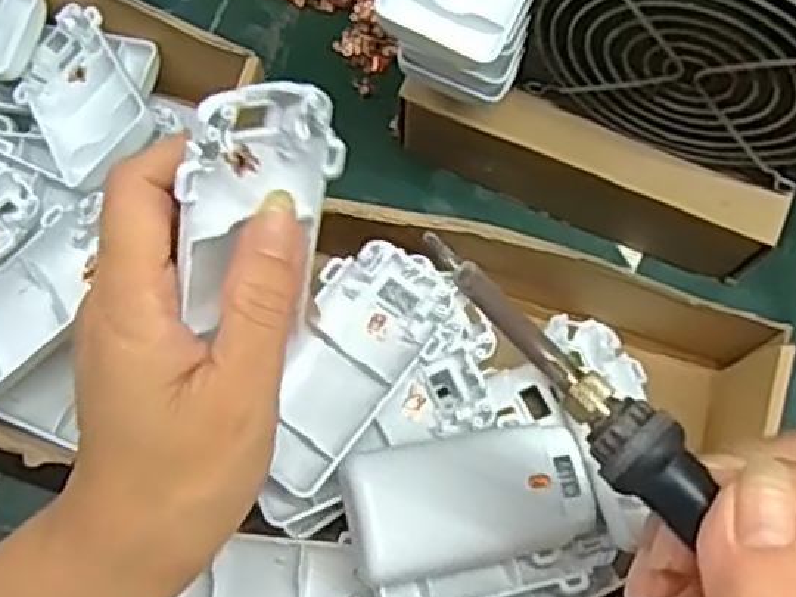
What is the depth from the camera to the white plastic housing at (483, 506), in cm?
32.5
